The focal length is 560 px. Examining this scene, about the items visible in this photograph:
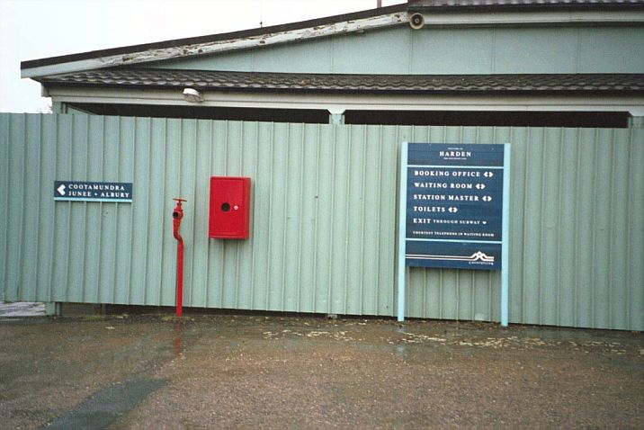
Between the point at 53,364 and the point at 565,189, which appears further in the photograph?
the point at 565,189

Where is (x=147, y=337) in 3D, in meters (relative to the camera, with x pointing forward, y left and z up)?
(6.71, 2.10, -1.48)

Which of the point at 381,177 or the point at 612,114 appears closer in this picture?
the point at 381,177

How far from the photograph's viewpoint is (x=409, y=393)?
4.84 metres

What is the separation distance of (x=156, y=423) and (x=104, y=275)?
414 cm

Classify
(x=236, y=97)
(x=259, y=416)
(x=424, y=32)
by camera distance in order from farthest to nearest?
1. (x=424, y=32)
2. (x=236, y=97)
3. (x=259, y=416)

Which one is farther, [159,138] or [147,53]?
[147,53]

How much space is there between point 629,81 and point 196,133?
21.1ft

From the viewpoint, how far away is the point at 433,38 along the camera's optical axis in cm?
1034

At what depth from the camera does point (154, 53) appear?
980 cm

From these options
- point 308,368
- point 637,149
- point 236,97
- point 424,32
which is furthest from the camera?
point 424,32

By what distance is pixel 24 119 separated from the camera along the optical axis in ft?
25.4

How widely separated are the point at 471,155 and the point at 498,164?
0.36 meters

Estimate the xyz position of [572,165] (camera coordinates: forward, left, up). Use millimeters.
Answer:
(7324, -3288, 643)

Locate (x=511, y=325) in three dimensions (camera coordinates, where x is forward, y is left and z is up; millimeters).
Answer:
(7508, -2547, -1482)

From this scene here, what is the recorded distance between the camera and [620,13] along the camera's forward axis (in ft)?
32.5

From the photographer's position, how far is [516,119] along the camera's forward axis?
10.8 m

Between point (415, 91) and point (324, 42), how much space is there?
2960 millimetres

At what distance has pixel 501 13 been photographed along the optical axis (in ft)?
32.9

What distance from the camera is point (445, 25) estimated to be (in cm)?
1027

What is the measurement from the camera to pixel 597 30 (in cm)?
1011

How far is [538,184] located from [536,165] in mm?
252

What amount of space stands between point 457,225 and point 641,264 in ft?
7.88
